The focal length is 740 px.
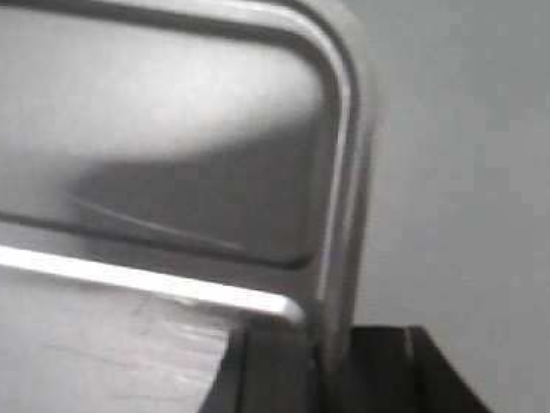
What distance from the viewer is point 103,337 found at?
0.139 meters

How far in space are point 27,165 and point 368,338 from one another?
6.7 centimetres

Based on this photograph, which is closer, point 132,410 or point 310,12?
point 310,12

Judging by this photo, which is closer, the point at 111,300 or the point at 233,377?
the point at 233,377

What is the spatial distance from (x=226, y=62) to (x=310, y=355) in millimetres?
48

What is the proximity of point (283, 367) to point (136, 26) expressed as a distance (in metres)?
0.059

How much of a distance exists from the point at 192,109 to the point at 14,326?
0.181 feet

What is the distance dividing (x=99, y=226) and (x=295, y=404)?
5.4 cm

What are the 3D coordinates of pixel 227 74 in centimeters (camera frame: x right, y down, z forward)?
(-0.8, -2.1, 11.8)

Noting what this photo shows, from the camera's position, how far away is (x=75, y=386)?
5.73 inches

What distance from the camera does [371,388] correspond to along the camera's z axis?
10.1 centimetres

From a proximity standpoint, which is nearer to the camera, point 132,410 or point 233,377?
point 233,377

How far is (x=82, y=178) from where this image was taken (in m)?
0.130

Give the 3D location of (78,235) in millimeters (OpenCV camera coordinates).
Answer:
(-35, 5, 133)

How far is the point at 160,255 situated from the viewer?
13.0 cm

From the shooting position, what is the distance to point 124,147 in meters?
0.127

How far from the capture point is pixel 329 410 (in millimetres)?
101

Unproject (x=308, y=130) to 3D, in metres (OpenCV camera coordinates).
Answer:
(0.005, -0.012, 0.118)

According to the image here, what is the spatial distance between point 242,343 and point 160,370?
32 mm

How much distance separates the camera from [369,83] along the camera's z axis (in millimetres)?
111

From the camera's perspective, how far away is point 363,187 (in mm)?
117
